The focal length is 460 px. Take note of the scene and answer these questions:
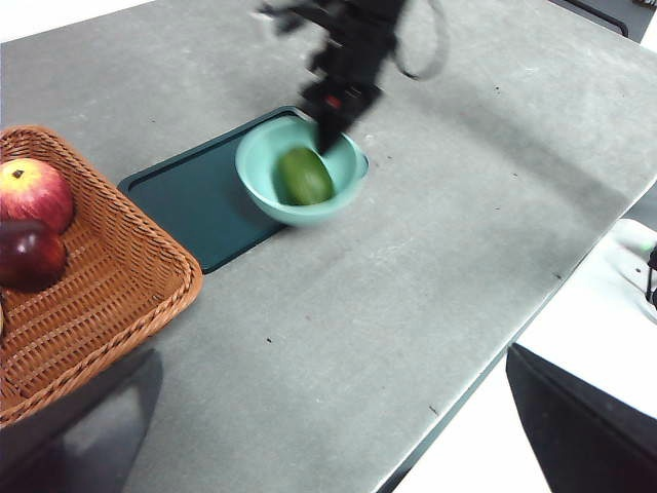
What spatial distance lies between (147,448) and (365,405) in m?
0.179

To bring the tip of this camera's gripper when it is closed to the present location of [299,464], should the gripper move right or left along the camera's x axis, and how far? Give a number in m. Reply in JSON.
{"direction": "left", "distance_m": 0.030}

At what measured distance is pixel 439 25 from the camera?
843 millimetres

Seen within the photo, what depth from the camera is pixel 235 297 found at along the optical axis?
0.459 metres

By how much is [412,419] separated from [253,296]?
0.188 m

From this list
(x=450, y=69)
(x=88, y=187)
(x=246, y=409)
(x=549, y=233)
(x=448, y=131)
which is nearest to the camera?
(x=246, y=409)

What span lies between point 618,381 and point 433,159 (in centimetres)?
33.0

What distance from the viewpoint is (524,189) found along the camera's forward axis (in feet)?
1.962

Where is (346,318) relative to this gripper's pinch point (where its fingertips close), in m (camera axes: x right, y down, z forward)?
(0.009, 0.041, 0.332)

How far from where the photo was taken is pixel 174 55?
2.338 feet

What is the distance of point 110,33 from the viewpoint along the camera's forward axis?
0.735 metres

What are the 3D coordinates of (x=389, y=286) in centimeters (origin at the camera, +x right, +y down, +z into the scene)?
(5.5, 4.1, 48.5)

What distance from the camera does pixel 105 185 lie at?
1.472ft

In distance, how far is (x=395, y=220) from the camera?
54.4 centimetres

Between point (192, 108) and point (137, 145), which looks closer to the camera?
point (137, 145)

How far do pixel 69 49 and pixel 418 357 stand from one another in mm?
672

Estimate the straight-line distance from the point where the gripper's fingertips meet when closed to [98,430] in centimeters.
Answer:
5.7

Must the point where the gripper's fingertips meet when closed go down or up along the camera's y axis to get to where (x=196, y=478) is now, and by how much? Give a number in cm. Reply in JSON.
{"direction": "down", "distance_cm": 14.7}

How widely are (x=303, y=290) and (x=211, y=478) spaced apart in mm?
185

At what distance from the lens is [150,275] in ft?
1.428

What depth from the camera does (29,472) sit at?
0.251ft

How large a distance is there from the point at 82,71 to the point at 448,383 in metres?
0.643

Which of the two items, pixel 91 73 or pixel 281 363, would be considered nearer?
pixel 281 363

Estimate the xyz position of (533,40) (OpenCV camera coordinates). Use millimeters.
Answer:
(355, -373, 846)

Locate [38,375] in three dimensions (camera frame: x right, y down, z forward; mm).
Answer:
(-246, 106, 386)

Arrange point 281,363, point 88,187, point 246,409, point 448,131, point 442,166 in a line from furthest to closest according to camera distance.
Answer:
point 448,131
point 442,166
point 88,187
point 281,363
point 246,409

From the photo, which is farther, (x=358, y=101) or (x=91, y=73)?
(x=91, y=73)
